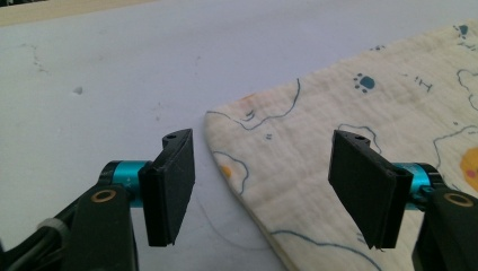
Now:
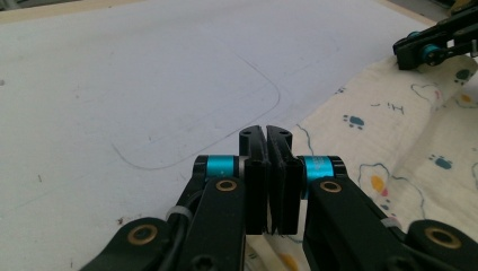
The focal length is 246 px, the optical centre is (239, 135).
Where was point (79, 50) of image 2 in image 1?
[161, 51]
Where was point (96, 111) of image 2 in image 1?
hidden
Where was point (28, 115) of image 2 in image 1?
[103, 140]
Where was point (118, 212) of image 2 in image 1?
out of view
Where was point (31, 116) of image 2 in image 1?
[105, 142]
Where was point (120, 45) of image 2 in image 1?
[206, 47]
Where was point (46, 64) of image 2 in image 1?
[125, 69]
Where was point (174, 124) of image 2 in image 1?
[274, 175]
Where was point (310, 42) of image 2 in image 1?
[451, 56]
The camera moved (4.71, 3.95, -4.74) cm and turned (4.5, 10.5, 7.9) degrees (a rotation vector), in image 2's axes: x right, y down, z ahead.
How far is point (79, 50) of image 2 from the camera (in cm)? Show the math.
Same point in image 1: (161, 51)
Lens distortion: small
Corrected for the turn = (161, 51) rotated by (-4.5, -10.5, -7.9) degrees = (100, 81)
Parallax in y = 81 - 50 = 31 px
Pixels from centre = 81 - 135 = -54 px
Depth = (focal length · move down - pixels from centre · move ahead) / parallax = (246 · 3.95 - (-54) · (-4.74)) / 31 = (971.7 - 255.96) / 31 = 715.74 / 31 = 23.1 cm
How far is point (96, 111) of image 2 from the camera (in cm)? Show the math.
Same point in image 1: hidden, so can't triangulate
Depth by eye ≈ 18.1 cm
